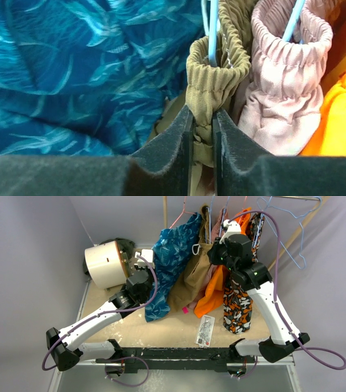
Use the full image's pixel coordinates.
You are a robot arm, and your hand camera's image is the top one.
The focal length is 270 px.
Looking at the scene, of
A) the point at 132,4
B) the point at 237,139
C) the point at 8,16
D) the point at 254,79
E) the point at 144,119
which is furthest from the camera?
the point at 144,119

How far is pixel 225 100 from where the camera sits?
12.9 centimetres

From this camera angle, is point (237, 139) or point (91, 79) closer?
point (237, 139)

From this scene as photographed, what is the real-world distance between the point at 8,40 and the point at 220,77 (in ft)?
0.613

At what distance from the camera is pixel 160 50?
0.330 m

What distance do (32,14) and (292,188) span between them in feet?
0.810

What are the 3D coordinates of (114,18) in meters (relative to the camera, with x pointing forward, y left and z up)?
(0.258, 0.054, 0.075)

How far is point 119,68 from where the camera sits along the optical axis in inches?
12.50

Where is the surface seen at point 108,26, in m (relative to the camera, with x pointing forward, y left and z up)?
(0.262, 0.060, 0.068)

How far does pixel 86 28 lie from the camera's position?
0.258m

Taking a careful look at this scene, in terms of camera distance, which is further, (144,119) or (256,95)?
(144,119)

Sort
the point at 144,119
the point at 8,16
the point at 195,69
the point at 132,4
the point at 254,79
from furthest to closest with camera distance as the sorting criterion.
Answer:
the point at 144,119 > the point at 132,4 > the point at 8,16 > the point at 254,79 > the point at 195,69

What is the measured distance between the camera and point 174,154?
8.1cm

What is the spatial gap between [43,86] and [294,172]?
11.24 inches

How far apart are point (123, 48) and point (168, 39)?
6.0 centimetres

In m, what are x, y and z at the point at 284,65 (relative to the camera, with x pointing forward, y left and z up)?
(0.129, -0.056, 0.016)

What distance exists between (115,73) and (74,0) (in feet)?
0.332

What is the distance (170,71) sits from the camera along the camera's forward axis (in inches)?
15.87

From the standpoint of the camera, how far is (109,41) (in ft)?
0.910

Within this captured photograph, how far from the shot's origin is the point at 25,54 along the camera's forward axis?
0.242 m

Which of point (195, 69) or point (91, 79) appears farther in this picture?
point (91, 79)

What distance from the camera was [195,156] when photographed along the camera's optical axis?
13.0cm
